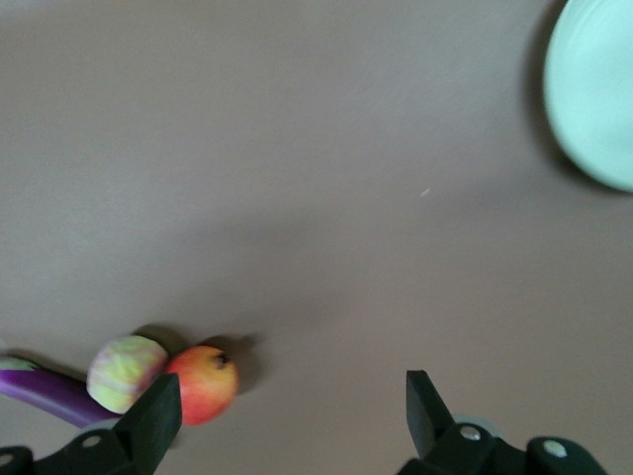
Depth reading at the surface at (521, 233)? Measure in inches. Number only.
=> 15.3
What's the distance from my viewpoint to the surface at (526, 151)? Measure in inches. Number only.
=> 14.6
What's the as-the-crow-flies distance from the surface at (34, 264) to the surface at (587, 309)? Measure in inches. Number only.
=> 23.8
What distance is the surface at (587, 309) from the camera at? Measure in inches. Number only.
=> 15.8
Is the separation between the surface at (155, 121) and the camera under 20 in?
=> yes
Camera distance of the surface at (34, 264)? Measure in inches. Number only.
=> 16.6
